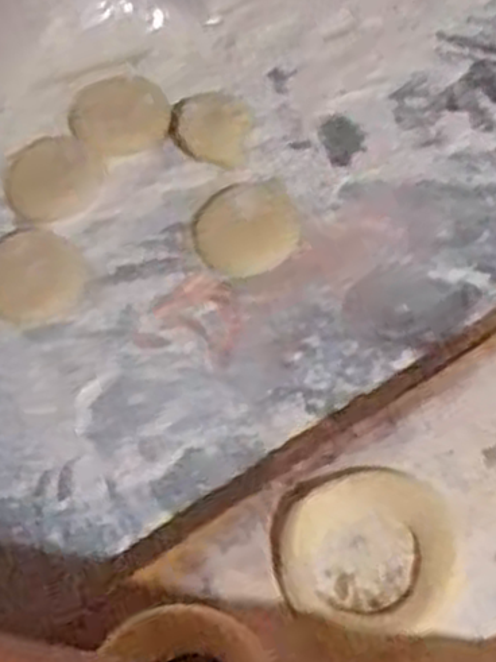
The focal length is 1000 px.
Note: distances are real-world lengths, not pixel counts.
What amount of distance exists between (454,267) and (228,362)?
135 millimetres

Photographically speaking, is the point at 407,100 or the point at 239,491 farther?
the point at 407,100

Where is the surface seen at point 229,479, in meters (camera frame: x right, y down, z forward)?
(-0.008, 0.074, 0.511)

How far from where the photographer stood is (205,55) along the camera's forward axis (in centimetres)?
63.1

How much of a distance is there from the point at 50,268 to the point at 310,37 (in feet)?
0.735

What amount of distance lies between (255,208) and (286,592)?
0.229m

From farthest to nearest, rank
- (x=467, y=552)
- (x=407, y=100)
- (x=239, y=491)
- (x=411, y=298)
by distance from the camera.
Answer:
(x=407, y=100), (x=411, y=298), (x=239, y=491), (x=467, y=552)

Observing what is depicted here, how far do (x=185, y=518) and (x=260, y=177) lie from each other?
20.8 cm

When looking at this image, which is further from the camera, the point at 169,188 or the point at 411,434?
the point at 169,188

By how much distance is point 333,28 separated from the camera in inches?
24.84

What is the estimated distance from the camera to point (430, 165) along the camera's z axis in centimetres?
58.3

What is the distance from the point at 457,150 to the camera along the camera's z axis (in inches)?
22.98

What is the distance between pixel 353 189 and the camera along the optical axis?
58.3 centimetres

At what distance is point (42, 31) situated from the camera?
61.6 cm

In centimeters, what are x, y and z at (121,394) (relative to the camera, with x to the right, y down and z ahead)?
(-6.5, 3.3, 53.5)

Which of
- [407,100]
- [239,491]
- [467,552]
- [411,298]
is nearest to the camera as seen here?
[467,552]

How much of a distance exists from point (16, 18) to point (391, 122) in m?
0.233

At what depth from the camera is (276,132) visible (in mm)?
601

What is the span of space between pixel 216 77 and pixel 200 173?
71 millimetres

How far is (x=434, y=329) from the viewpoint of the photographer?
1.743ft

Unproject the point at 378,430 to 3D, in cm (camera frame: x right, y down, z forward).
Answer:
(6.3, 4.8, 47.9)

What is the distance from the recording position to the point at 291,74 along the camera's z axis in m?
0.621

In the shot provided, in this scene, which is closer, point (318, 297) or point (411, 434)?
point (411, 434)
